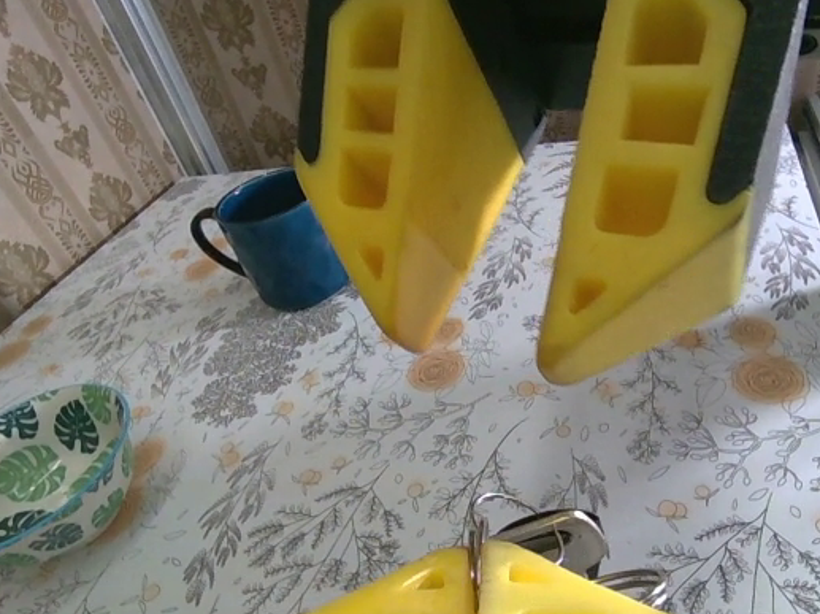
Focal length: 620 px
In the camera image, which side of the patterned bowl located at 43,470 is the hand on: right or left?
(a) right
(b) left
(a)

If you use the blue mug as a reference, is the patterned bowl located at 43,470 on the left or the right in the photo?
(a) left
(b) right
(a)

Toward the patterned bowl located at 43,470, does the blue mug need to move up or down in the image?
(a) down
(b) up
(a)

